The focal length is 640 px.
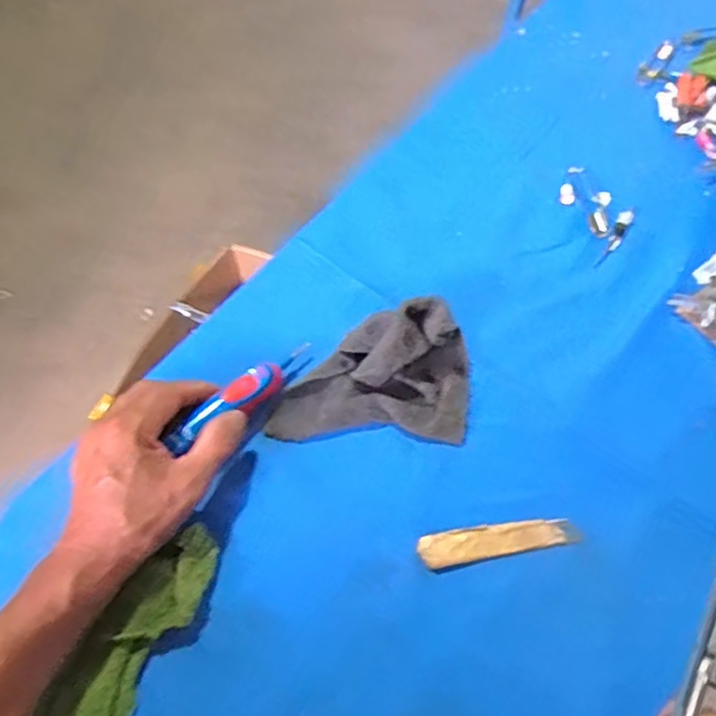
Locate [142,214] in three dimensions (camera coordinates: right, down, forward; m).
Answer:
(-0.514, -0.341, 1.570)

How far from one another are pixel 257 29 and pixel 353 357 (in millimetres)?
1622

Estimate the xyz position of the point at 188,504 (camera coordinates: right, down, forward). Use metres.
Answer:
(-0.108, 0.094, 0.410)

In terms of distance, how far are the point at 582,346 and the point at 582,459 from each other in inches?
4.06

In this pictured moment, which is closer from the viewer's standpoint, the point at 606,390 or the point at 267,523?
the point at 267,523

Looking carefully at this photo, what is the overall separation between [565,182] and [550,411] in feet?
0.841

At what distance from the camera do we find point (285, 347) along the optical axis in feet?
1.725

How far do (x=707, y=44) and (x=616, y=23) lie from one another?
0.110 meters

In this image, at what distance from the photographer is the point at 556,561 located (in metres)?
0.429

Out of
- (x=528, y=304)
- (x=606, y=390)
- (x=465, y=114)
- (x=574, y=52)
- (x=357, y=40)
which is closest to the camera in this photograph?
(x=606, y=390)

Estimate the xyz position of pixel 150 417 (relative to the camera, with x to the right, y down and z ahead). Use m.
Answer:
(-0.134, 0.039, 0.418)

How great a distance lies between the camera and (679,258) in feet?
1.859

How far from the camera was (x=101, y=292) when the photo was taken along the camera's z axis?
4.855 ft

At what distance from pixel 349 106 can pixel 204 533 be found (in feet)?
5.075

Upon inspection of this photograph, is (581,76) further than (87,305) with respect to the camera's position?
No

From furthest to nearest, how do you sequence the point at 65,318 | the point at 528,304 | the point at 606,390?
1. the point at 65,318
2. the point at 528,304
3. the point at 606,390

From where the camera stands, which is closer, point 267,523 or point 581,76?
point 267,523

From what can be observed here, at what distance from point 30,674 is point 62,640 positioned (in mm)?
23

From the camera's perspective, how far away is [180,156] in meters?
1.628

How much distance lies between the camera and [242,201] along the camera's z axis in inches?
63.08

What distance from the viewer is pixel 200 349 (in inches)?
20.31

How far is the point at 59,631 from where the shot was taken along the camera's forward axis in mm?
356

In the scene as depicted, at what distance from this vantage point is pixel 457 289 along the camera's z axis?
1.848 ft
